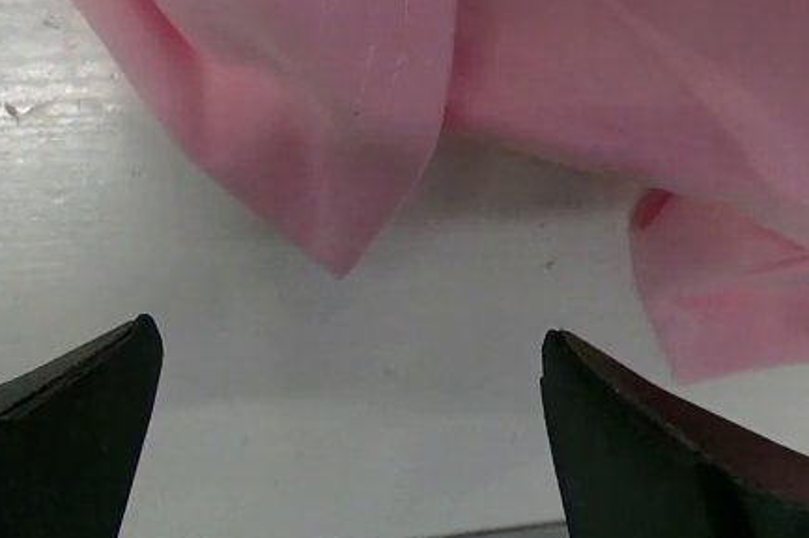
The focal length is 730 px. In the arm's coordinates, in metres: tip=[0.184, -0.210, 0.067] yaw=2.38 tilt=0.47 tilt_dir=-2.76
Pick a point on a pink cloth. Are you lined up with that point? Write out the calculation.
Pink cloth: pixel (712, 0)
Going straight down, the gripper lands at: (326, 270)
Gap right in the picture ≈ 0.084 m
Gap up in the picture ≈ 0.063 m
Picture right, in the arm's axes = (cos(yaw), sin(yaw)) = (cos(2.38), sin(2.38)) = (-0.724, 0.690)
Picture up, in the arm's axes = (-sin(yaw), cos(yaw)) = (-0.690, -0.724)
Move = gap right * picture right + gap up * picture up = 0.084 * (-0.724, 0.690) + 0.063 * (-0.690, -0.724) = (-0.104, 0.012) m
New position = tip + move = (0.184, -0.210) + (-0.104, 0.012) = (0.080, -0.198) m
Distance to move = sqrt((-0.104)^2 + 0.012^2) = 0.105 m
Lined up (within 0.02 m)? 0.105 >= 0.02, so no
